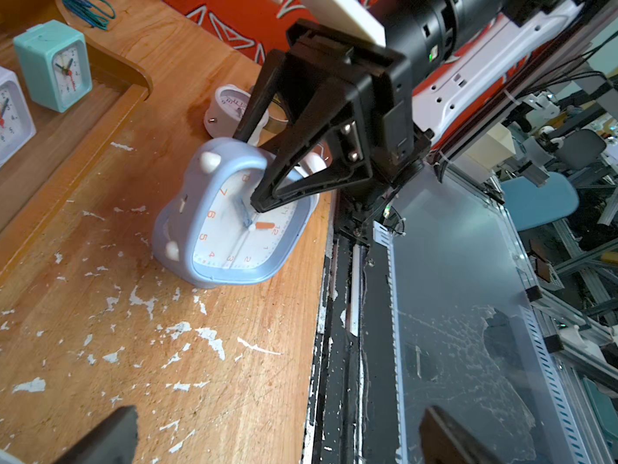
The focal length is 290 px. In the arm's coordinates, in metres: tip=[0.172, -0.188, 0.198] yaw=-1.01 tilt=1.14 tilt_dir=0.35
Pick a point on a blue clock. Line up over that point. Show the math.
Blue clock: at (223, 244)
Going straight down, the gripper lands at: (177, 454)
Gap right in the image: about -0.004 m
Gap up in the image: about 0.129 m
Image right, in the arm's axes = (cos(yaw), sin(yaw)) = (cos(-1.01), sin(-1.01)) = (0.532, -0.847)
Image up, in the arm's axes = (-sin(yaw), cos(yaw)) = (0.847, 0.532)
Move = gap right * image right + gap up * image up = -0.004 * (0.532, -0.847) + 0.129 * (0.847, 0.532) = (0.107, 0.072) m
Goal = tip + move = (0.172, -0.188) + (0.107, 0.072) = (0.279, -0.116) m
Length of the move = sqrt(0.107^2 + 0.072^2) = 0.129 m
Lined up already (within 0.02 m)? 0.129 >= 0.02, so no
